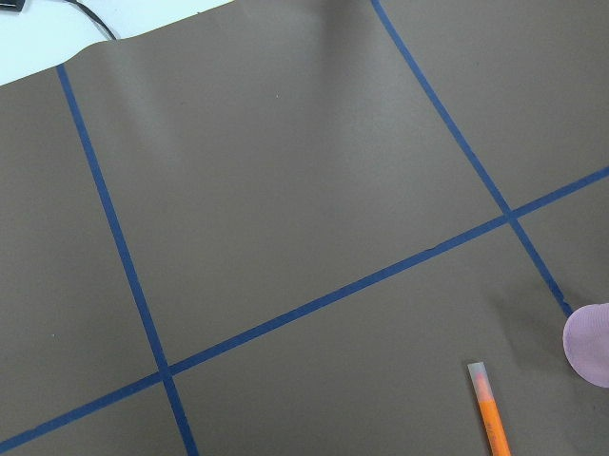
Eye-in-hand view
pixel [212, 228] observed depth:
48.6 centimetres
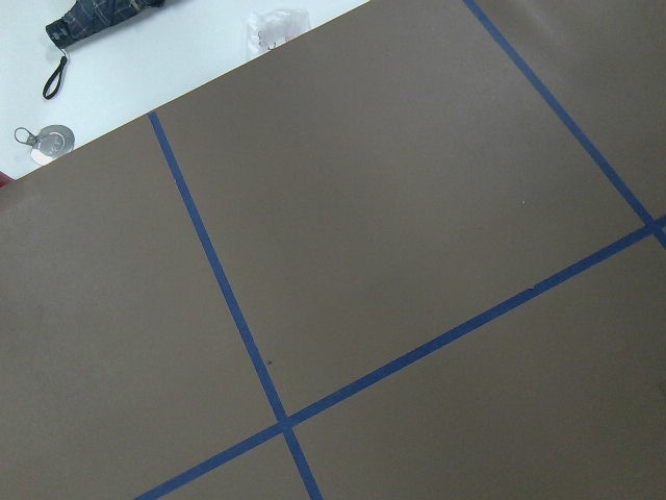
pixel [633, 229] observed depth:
47.1 centimetres
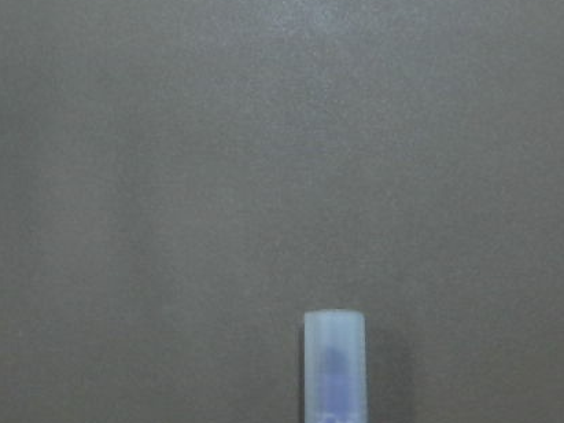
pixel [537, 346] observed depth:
17.8 centimetres
